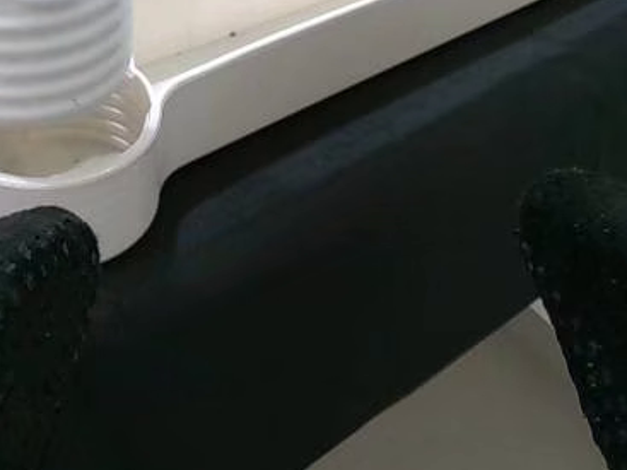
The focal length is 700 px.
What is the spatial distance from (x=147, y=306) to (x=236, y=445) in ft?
0.216

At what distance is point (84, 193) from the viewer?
15.9cm

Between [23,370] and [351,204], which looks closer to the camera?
[23,370]

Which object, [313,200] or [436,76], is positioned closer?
[313,200]

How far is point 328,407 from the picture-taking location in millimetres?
256

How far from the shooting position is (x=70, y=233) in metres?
0.090

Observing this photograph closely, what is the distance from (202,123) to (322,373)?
97mm

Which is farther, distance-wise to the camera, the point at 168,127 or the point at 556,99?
the point at 556,99

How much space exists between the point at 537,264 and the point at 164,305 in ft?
0.392

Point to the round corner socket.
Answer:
(46, 142)

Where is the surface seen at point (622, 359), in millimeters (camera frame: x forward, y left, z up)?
(80, -34, -13)

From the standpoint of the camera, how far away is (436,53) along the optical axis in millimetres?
271

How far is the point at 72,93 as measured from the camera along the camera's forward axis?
141mm

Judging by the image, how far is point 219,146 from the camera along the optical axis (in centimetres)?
21.6

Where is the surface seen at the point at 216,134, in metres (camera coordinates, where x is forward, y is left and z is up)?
(0.210, 0.030, 0.031)

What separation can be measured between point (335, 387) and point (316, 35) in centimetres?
12.3

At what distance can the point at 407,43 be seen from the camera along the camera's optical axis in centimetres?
25.2

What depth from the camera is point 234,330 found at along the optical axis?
20.8 cm
